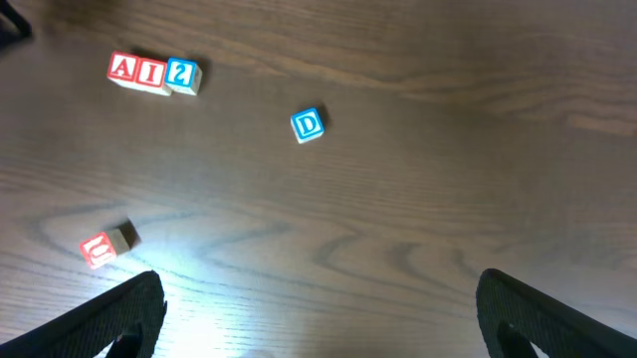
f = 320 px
| sideways offset of the block at pixel [309, 128] from fingertips | 9 mm left |
| the block at pixel [309, 128] forward distance from tips along the tool axis | 283 mm |
